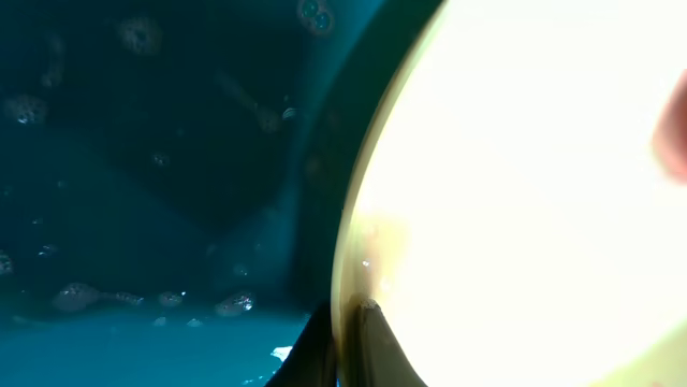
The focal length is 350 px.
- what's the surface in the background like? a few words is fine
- wet, dark blue-teal with bubbles
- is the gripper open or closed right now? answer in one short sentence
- it looks closed, with its tips together at the rim.
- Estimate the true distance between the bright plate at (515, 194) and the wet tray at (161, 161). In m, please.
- Around 0.088 m.
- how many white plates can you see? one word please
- one
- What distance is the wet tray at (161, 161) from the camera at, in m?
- Around 0.067 m.
